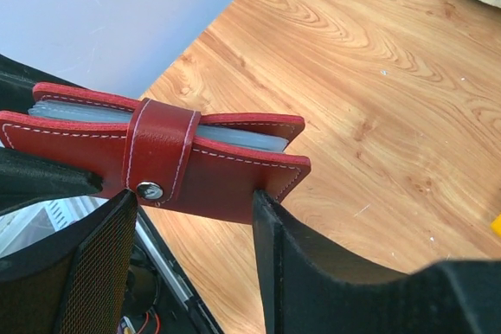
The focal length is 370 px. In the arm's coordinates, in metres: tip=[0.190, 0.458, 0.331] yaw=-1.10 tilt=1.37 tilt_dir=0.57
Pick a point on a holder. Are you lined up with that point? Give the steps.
Holder: at (218, 175)
Where the gripper would land if lowered vertically: (194, 200)
Error right in the picture: about 0.017 m
Error up in the picture: about 0.003 m
Picture right, in the arm's axes = (cos(yaw), sin(yaw)) = (cos(-1.10), sin(-1.10)) = (0.454, -0.891)
Picture up, in the arm's axes = (-sin(yaw), cos(yaw)) = (0.891, 0.454)
Move = error right * picture right + error up * picture up = 0.017 * (0.454, -0.891) + 0.003 * (0.891, 0.454) = (0.010, -0.014) m
Goal = tip + move = (0.190, 0.458) + (0.010, -0.014) = (0.200, 0.444) m
Distance to move = sqrt(0.010^2 + (-0.014)^2) = 0.017 m
Lined up (within 0.02 m)? 0.017 < 0.02, so yes
